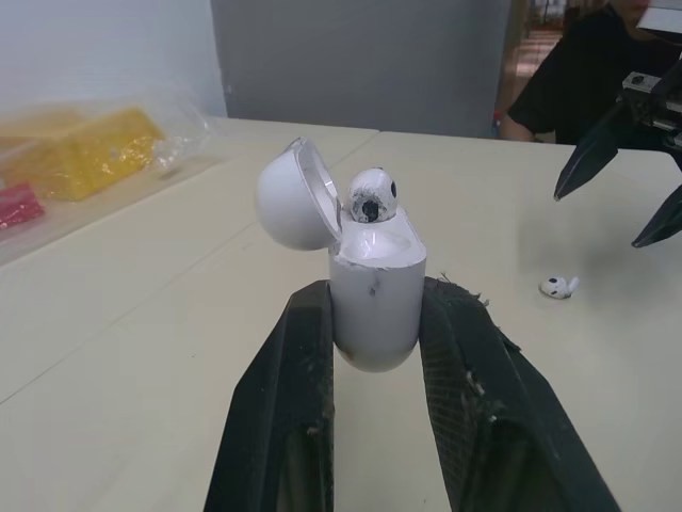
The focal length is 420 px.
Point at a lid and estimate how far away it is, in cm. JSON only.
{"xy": [296, 197], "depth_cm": 7.9}
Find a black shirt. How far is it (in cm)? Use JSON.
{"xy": [593, 43], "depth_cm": 86.2}
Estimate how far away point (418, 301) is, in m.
0.085
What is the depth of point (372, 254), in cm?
8.0
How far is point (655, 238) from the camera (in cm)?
21.8
